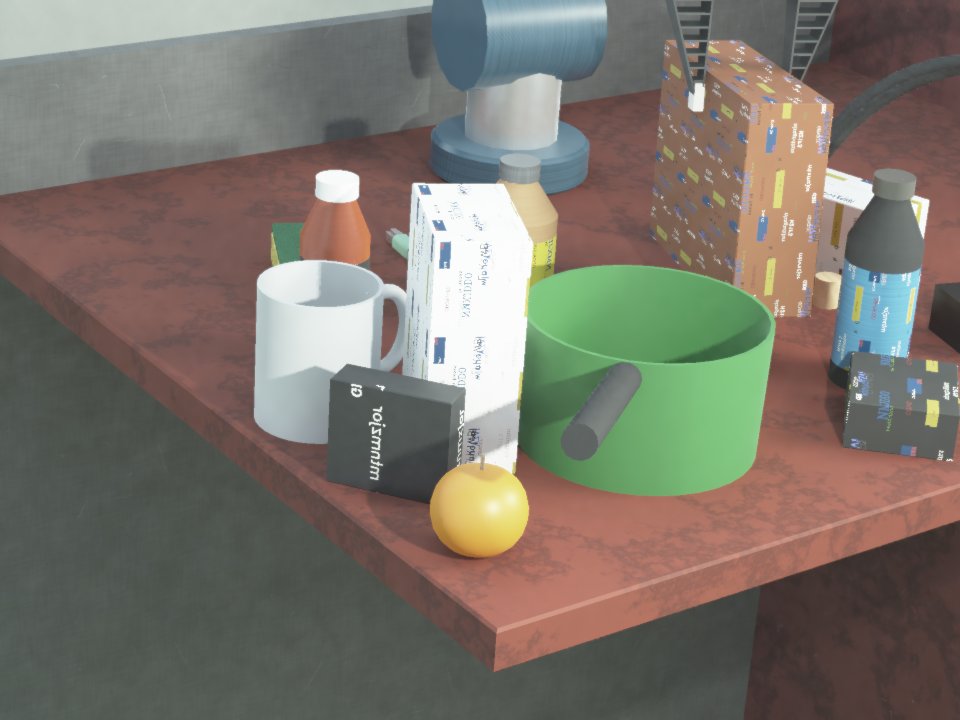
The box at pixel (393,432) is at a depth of 1.44 m.
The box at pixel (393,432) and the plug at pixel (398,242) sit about 0.42 m from each other.
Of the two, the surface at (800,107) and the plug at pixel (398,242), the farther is the plug at pixel (398,242).
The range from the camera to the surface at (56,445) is 2.04 m.
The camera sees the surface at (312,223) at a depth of 1.59 m.
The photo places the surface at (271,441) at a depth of 1.52 m.
